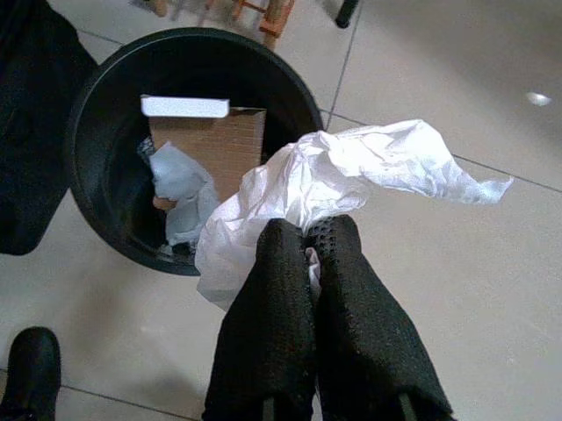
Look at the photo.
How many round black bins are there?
Just one.
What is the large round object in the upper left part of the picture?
It is a black bin with some rubbish inside.
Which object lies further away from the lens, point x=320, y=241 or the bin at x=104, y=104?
The bin at x=104, y=104
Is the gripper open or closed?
Closed, pinching something.
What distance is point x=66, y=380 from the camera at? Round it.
53 cm
